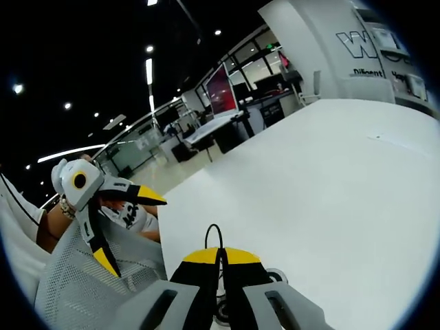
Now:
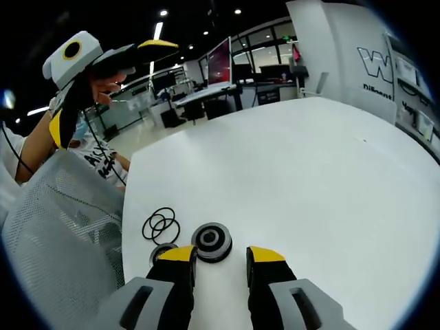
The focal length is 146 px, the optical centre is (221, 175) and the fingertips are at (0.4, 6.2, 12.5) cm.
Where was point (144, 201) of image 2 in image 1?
[179, 246]
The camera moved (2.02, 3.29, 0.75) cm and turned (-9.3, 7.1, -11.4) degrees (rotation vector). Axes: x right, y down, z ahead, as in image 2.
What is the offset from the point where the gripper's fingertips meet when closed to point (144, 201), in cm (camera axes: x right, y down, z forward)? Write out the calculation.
Match in image 1: (179, 246)
Lens distortion: too large to triangulate
Depth ~ 23.1 cm
Right of the camera ~ -13.9 cm
Down from the camera ~ 4.7 cm
Offset = (right, down, depth) - fingertips = (-13.9, 4.7, 23.1) - (0.4, 6.2, 12.5) = (-14.3, -1.5, 10.6) cm
Between the fingers? no
